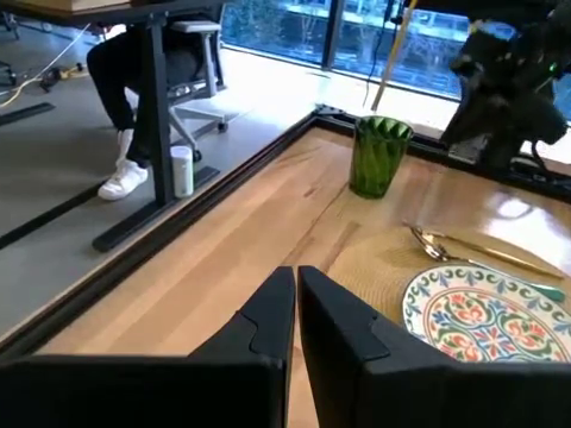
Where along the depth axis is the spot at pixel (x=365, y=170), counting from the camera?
60.5 cm.
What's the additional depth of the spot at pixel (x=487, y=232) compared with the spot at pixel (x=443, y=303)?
12.9 cm.
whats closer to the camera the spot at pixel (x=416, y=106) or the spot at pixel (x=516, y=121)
The spot at pixel (x=516, y=121).
